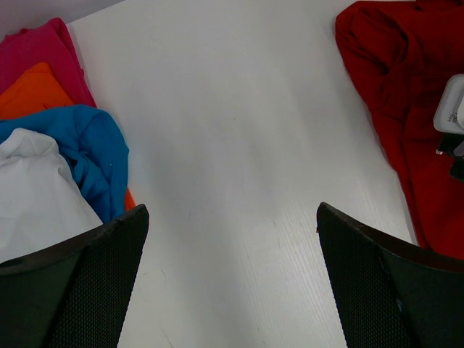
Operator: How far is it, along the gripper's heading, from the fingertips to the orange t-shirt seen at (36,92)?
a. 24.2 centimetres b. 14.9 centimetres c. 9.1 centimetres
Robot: a.
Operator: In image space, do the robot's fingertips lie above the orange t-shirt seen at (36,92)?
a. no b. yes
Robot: a.
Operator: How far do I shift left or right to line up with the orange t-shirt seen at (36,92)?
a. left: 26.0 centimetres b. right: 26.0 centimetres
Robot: a.
